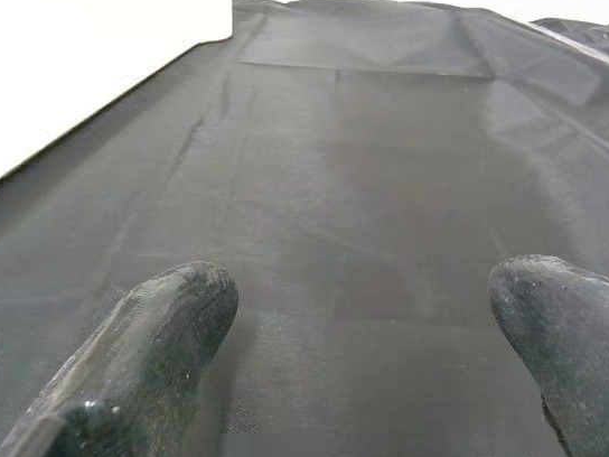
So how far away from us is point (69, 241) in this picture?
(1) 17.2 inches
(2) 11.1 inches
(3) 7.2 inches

3

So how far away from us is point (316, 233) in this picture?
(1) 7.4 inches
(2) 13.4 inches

1

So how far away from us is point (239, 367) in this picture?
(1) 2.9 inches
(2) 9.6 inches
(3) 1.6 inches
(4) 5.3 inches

4

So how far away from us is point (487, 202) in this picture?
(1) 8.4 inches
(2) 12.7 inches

1

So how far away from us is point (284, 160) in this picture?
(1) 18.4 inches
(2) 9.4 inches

2

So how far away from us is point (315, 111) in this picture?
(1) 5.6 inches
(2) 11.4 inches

2

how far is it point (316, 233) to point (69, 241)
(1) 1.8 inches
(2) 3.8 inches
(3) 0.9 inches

2

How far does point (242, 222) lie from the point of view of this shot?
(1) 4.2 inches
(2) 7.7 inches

2

